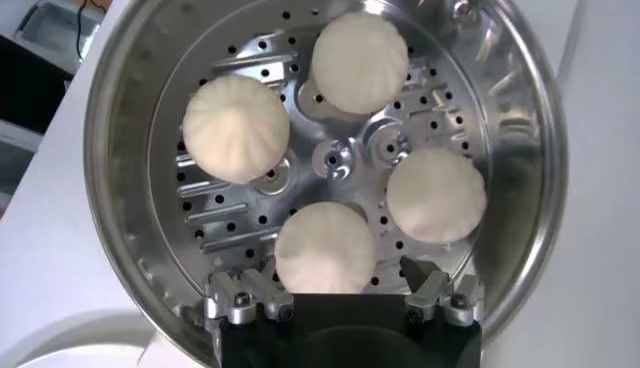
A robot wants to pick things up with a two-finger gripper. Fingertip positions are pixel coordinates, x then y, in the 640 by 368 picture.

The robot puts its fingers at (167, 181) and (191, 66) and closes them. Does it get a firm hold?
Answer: No

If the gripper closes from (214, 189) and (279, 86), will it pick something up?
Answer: Yes

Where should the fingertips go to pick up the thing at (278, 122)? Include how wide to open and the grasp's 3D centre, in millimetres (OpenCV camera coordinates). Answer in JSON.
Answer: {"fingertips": [[181, 160], [293, 105]], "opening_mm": 90, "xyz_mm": [-62, -41, 241]}

